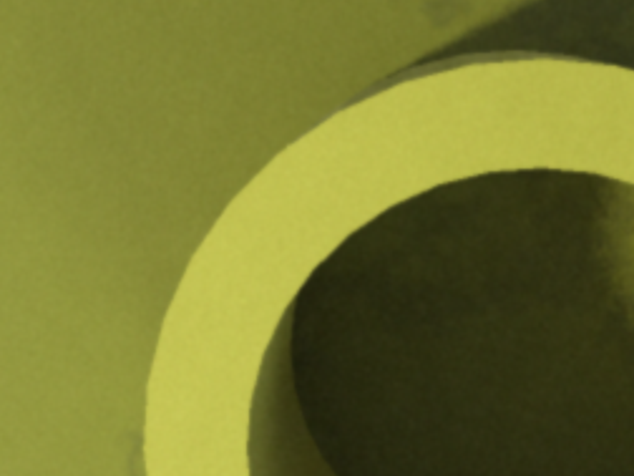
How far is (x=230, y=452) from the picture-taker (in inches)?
6.08

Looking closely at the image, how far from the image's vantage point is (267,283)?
5.90 inches

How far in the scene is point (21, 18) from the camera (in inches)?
7.69

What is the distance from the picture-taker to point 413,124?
14.4 centimetres

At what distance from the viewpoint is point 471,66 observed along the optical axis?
0.142m

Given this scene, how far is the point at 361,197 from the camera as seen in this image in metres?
0.147

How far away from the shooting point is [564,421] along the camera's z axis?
0.199m
